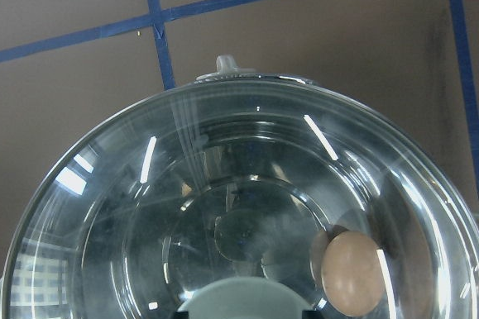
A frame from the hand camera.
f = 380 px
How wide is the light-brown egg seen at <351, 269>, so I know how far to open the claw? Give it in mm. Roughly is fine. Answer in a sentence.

Side to side, the width of the light-brown egg seen at <351, 269> is about 39mm.

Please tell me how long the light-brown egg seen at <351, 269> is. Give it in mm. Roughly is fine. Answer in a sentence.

The real-world length of the light-brown egg seen at <351, 269> comes to approximately 57mm.

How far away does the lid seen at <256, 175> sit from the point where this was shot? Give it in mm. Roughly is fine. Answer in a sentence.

The range from the camera to the lid seen at <256, 175> is 286mm.

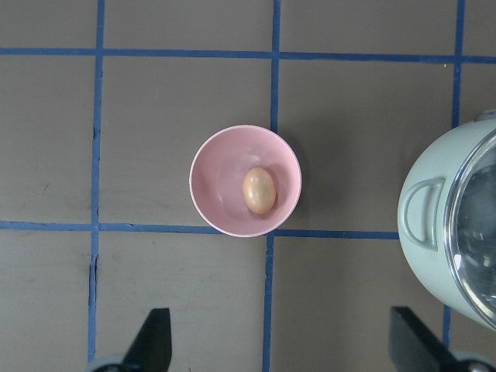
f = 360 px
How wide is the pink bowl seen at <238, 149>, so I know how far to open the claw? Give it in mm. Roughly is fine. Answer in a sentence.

Side to side, the width of the pink bowl seen at <238, 149> is about 134mm.

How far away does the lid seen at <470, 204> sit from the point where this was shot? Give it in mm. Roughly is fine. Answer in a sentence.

The range from the camera to the lid seen at <470, 204> is 445mm.

